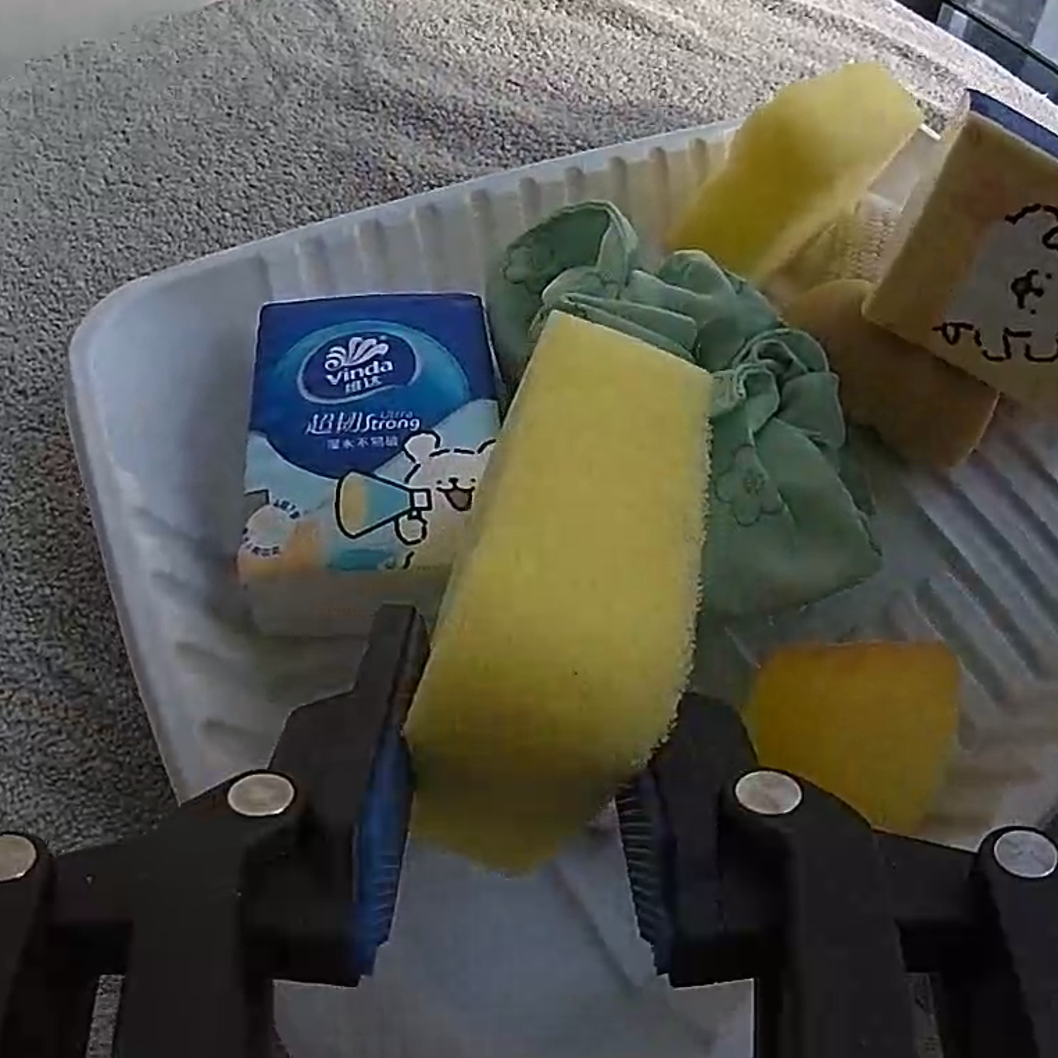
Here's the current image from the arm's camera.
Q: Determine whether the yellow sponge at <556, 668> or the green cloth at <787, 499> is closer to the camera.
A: The yellow sponge
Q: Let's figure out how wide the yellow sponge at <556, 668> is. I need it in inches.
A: Around 1.1in
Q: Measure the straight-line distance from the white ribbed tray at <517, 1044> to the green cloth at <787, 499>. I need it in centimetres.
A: Around 10.9cm
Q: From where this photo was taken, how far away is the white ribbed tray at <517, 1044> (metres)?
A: Around 0.114m
